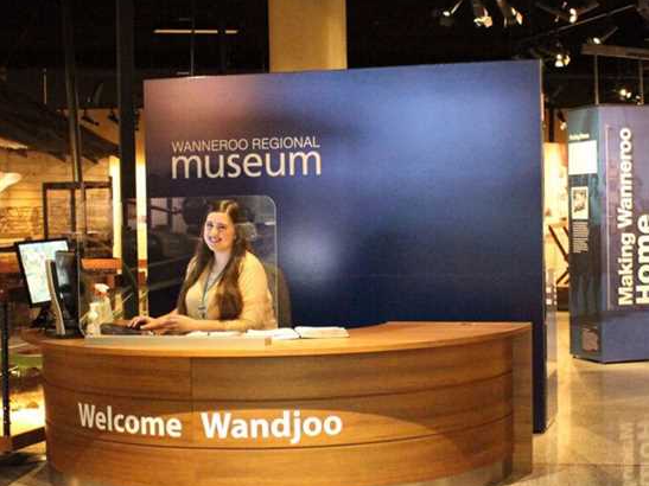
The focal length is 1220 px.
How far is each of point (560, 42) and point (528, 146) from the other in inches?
452

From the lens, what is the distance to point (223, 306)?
6071 millimetres

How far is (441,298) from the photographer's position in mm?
7319

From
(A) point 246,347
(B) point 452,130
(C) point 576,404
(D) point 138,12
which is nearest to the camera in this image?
(A) point 246,347

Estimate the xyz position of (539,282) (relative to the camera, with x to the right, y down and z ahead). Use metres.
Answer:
(1.25, 0.23, 7.19)

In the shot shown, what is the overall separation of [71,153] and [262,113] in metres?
8.83

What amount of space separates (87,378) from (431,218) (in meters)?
2.44

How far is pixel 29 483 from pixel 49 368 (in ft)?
2.19

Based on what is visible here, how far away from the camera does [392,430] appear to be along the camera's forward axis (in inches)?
228

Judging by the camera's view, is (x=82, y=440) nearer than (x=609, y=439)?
Yes

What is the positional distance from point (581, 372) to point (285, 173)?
415 cm

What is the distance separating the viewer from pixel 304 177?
7507 millimetres

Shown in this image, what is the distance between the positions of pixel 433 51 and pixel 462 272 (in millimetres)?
13277

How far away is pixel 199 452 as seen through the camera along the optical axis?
5672mm

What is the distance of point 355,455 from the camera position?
18.8 ft

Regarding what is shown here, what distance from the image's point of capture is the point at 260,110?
24.7 feet

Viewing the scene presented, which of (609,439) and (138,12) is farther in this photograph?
(138,12)

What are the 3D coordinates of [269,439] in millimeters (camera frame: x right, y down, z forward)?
(-253, 912, 5643)

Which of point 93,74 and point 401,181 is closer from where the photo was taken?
point 401,181

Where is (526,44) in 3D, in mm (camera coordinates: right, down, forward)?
(2865, -2827, 17592)

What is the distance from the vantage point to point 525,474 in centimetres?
656

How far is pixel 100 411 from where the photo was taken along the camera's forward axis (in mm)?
5912

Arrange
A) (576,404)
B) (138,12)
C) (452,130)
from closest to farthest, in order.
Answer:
(452,130)
(576,404)
(138,12)
